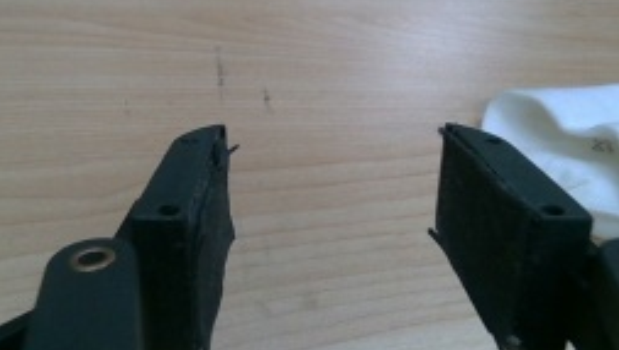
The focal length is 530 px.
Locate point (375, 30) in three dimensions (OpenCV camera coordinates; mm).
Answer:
(36, -81, 293)

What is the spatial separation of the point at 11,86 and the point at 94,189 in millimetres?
69

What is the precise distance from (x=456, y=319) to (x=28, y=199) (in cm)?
15.9

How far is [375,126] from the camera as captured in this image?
24.6cm

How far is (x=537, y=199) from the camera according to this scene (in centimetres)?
7.6

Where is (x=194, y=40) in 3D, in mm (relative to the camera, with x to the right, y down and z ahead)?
(-58, -68, 261)

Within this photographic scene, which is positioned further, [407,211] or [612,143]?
[612,143]

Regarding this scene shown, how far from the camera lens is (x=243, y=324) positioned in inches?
6.96

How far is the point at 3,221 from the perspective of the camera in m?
0.182

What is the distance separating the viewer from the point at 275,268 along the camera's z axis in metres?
0.191

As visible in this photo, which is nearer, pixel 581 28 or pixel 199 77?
pixel 199 77

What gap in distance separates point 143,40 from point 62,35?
38 millimetres

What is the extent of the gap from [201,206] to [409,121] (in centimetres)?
18.6

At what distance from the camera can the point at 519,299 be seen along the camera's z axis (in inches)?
3.01

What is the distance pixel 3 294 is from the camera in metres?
0.166

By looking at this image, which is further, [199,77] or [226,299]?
[199,77]

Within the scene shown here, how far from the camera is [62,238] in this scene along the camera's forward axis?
0.596 feet

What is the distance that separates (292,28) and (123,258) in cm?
23.2

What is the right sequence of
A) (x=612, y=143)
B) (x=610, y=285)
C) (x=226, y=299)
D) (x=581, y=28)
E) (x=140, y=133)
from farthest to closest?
(x=581, y=28)
(x=612, y=143)
(x=140, y=133)
(x=226, y=299)
(x=610, y=285)

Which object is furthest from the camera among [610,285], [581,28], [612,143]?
[581,28]

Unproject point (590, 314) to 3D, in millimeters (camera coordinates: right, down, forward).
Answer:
(36, 18, 72)

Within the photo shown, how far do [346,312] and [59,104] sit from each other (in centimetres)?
14.6

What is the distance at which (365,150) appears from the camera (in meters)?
0.235
